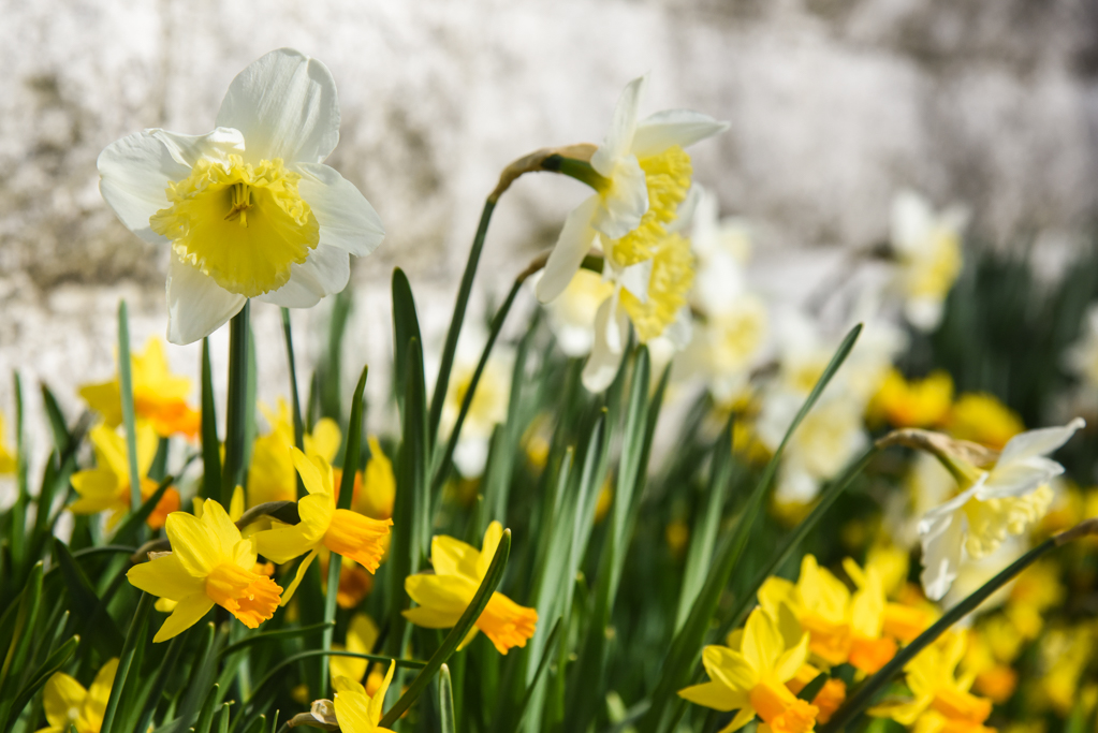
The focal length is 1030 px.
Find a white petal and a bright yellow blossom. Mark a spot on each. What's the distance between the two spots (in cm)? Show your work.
White petal: at (283, 107), depth: about 32.0 cm
Bright yellow blossom: at (323, 526), depth: about 32.2 cm
Gap across the image: about 13.1 cm
Depth gap = 32.2 - 32.0 = 0.2 cm
Total distance = sqrt(gap across the image^2 + depth gap^2) = sqrt(13.1^2 + 0.2^2) = 13.1 cm
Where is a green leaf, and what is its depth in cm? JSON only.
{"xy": [208, 431], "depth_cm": 37.3}
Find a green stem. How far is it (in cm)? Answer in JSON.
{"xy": [458, 321], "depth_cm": 39.9}
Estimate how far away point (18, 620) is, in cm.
36.9
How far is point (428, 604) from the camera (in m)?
0.374
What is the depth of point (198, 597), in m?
0.320
